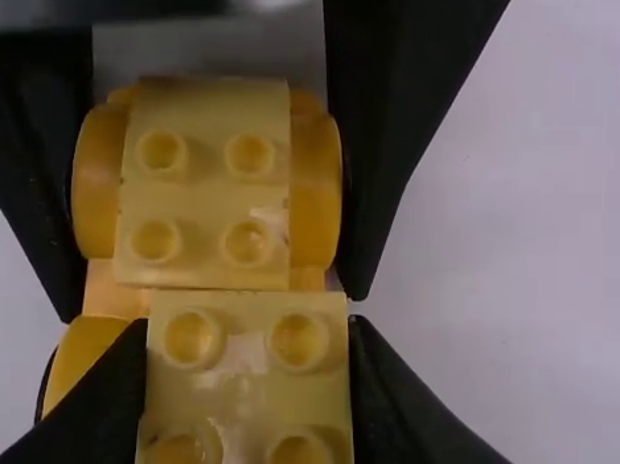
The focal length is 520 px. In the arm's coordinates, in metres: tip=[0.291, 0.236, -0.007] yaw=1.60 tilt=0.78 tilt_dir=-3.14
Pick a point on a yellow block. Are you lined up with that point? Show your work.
Yellow block: pixel (208, 151)
Where the gripper would land if lowered vertically: (247, 346)
Error right in the picture ≈ -0.007 m
Error up in the picture ≈ 0.034 m
Picture right, in the arm's axes = (cos(yaw), sin(yaw)) = (cos(1.60), sin(1.60)) = (-0.029, 1.000)
Picture up, in the arm's axes = (-sin(yaw), cos(yaw)) = (-1.000, -0.029)
Move = error right × picture right + error up × picture up = -0.007 × (-0.029, 1.000) + 0.034 × (-1.000, -0.029) = (-0.034, -0.008) m
Goal = tip + move = (0.291, 0.236) + (-0.034, -0.008) = (0.257, 0.228) m
Distance to move = √((-0.034)² + (-0.008)²) = 0.035 m
Lined up (within 0.02 m)? 0.035 ≥ 0.02, so no
